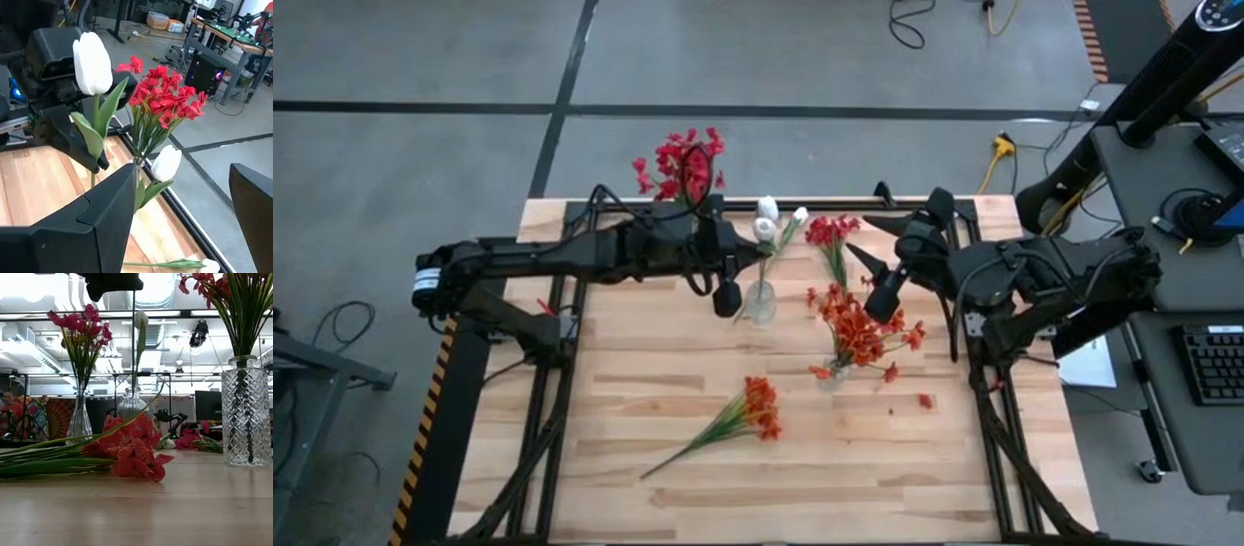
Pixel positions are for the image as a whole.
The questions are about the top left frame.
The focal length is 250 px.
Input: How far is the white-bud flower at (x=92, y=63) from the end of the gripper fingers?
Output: 125 millimetres
